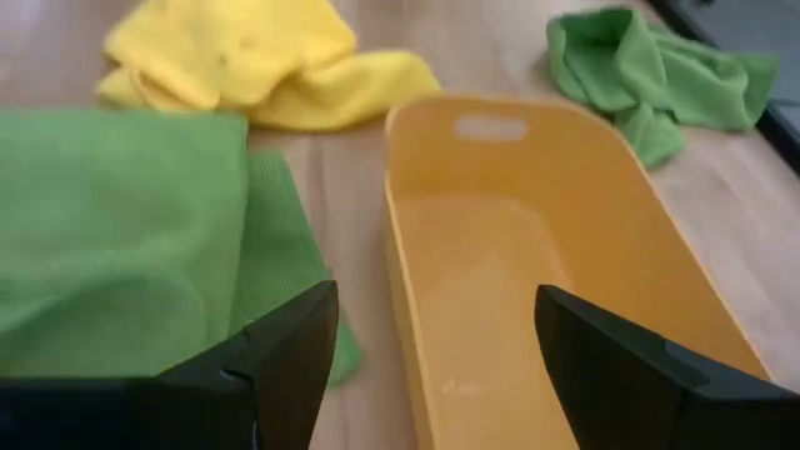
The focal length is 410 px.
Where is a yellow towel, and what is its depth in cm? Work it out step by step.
Location: (251, 56)
Opposite edges: (120, 65), (425, 65)
Span in pixels = 425 - 120 = 305 px
Actual span ≈ 20.2 cm
Distance from the camera = focal length * actual span / span in pixels = 410 * 20.2 / 305 = 27.2 cm
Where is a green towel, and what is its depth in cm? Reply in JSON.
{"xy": [648, 76], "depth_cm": 39.0}
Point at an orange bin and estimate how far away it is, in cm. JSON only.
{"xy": [526, 208], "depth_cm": 28.1}
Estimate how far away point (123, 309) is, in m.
0.140
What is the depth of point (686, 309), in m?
0.195
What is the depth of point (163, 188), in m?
0.168
